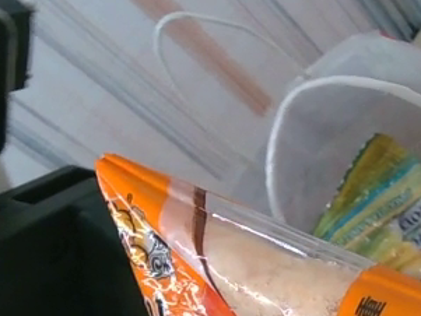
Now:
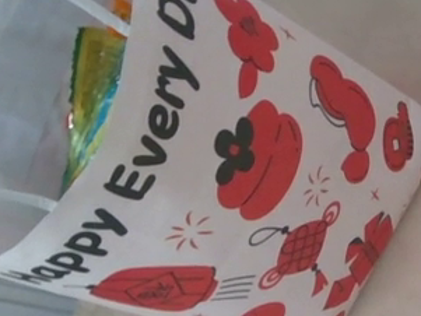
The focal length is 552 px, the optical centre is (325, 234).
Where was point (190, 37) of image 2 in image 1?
out of view
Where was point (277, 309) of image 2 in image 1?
out of view
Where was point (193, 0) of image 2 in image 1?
out of view
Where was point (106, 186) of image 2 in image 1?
out of view
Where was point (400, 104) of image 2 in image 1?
out of view
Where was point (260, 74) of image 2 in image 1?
out of view
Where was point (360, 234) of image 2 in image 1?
out of view
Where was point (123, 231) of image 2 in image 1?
out of view
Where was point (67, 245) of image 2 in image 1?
out of view
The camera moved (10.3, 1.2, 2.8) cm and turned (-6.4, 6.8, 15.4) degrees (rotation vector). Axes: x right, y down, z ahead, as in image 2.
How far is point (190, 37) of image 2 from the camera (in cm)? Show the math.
Same point in image 1: out of view, so can't triangulate
Estimated depth ≈ 22.2 cm
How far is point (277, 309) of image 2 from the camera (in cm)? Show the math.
Same point in image 1: out of view, so can't triangulate
Estimated depth ≈ 33.9 cm
